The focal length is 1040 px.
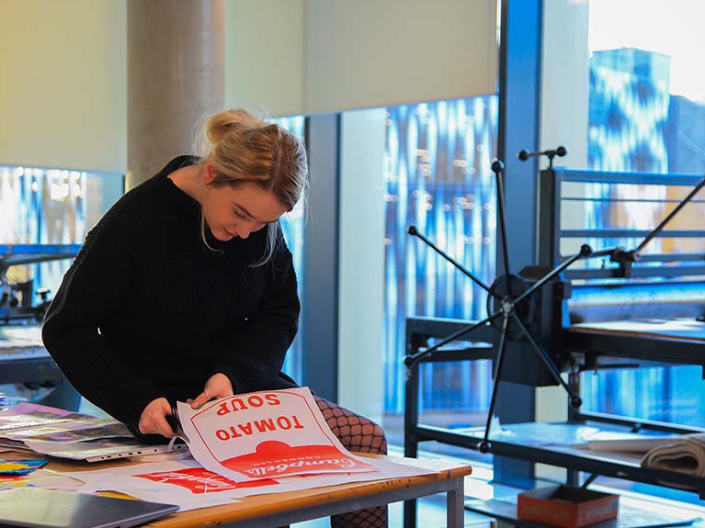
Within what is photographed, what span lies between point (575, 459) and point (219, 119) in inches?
59.4

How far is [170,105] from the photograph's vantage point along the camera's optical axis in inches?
197

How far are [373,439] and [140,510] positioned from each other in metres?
0.87

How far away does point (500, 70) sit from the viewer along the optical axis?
4409mm

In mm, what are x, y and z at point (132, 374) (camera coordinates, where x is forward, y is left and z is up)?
(1984, 420, -211)

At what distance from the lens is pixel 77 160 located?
5.63 metres

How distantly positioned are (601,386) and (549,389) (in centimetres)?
22

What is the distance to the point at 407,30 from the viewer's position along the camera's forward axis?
4742 mm

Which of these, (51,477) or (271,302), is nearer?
(51,477)

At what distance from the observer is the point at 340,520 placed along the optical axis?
6.65ft

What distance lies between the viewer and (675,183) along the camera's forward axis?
11.3 feet

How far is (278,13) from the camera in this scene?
213 inches

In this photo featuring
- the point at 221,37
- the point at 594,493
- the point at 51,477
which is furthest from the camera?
the point at 221,37

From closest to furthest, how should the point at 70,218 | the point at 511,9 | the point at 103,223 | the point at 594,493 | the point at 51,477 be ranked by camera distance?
the point at 51,477
the point at 103,223
the point at 594,493
the point at 511,9
the point at 70,218

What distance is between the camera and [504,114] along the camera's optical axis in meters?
4.42

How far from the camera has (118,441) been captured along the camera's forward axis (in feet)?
6.21

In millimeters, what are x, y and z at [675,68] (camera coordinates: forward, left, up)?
(4206, -1289, 783)

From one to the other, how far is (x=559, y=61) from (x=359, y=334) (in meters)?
1.82

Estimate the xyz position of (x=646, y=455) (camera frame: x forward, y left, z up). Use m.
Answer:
(2.86, -0.80, -0.52)

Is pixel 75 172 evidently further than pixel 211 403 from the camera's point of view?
Yes

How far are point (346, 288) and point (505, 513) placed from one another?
2.23 meters

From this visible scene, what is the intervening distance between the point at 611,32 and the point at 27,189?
11.1ft

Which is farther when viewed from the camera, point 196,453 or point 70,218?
point 70,218
